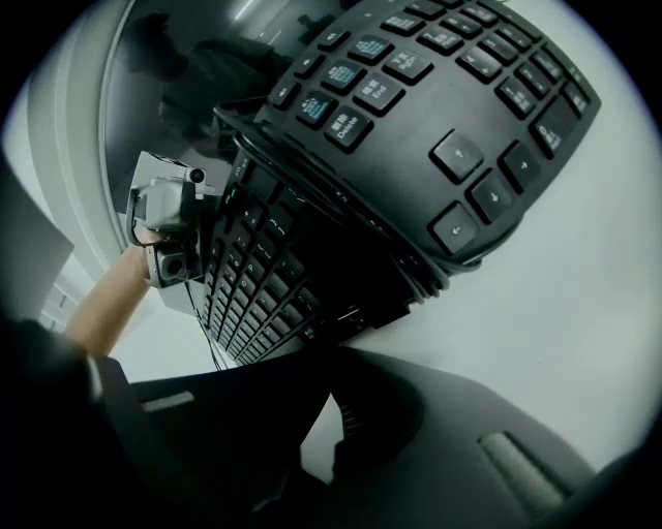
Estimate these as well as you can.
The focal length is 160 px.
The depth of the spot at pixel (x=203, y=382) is 4.3 centimetres.
